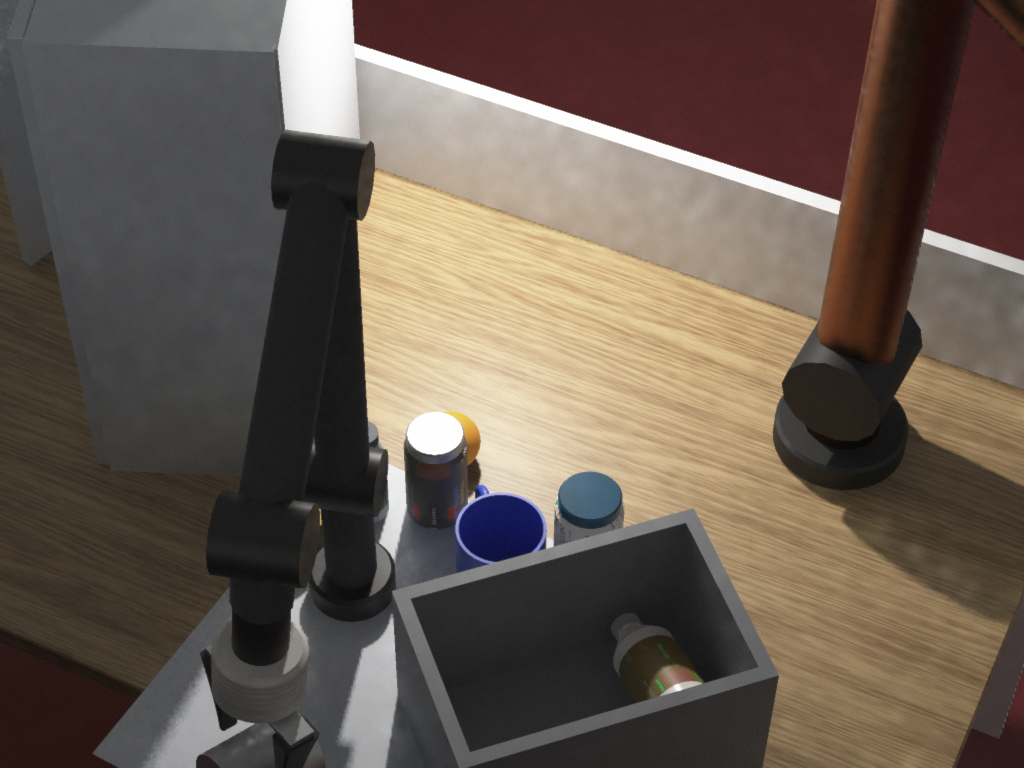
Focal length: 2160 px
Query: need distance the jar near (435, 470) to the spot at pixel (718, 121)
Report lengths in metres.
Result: 1.63
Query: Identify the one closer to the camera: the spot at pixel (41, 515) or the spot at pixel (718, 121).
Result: spot at pixel (41, 515)
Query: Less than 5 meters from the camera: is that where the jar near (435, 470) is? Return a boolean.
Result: true
